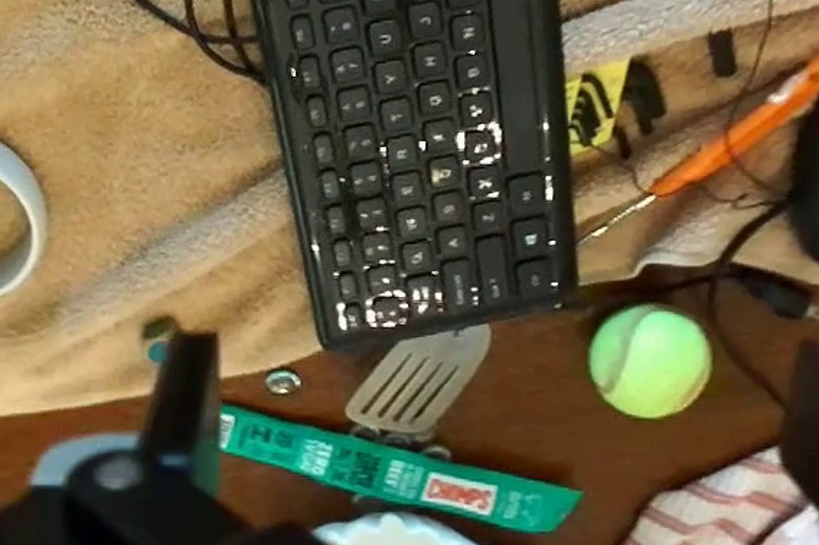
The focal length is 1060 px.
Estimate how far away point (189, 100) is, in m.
0.533
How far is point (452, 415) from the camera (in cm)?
64.5
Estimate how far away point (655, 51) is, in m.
0.523
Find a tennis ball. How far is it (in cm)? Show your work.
Pixel: (651, 361)
Opposite edges: (589, 347), (709, 377)
Apparent size = sqrt((709 - 589)^2 + (377 - 347)^2) = 124 px
Physical size: about 6.6 cm
Depth = focal length * physical size / apparent size = 1060 * 6.6 / 124 = 56.4 cm
